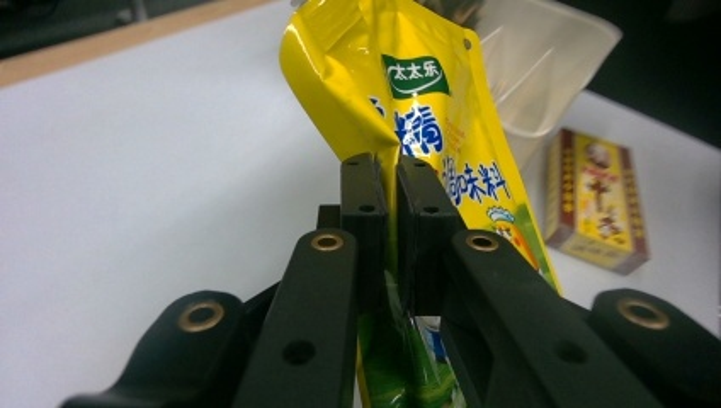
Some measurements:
Query: Give the 3D distance separating the cream plastic tray seen at 546,58 and the white table sheet seen at 155,170. Give it in centimeters.
Result: around 32.5 cm
Query: Camera-wise, the cream plastic tray seen at 546,58 or the white table sheet seen at 155,170, which is closer?
Result: the white table sheet
Query: Compute the norm of the vector from the small yellow-and-red box seen at 597,199 to the yellow sauce pouch seen at 425,128. Give it in centimeters.
Result: around 19.7 cm
Query: What's the z-distance of the small yellow-and-red box seen at 597,199 from the camera in centimeters?
Result: around 26.3 cm
Query: which one is more distant the yellow sauce pouch seen at 425,128 or the point at 463,359
Result: the yellow sauce pouch seen at 425,128
Query: the depth at the point at 405,181 in centimeters?
Result: around 9.8 cm
